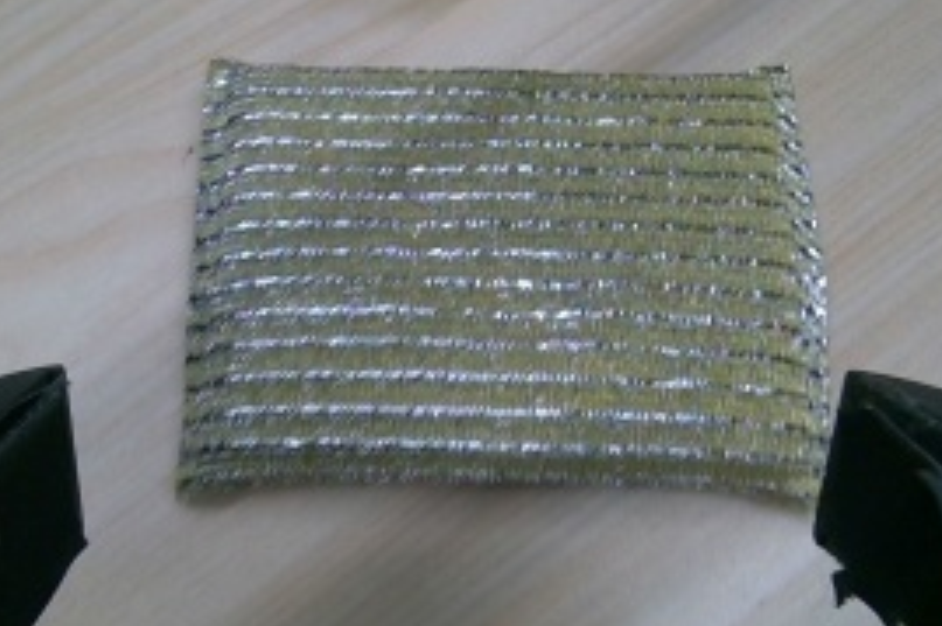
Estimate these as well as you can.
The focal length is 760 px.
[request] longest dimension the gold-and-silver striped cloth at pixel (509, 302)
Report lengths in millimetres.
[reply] 133
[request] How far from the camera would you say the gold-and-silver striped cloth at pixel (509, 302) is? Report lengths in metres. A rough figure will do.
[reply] 0.16
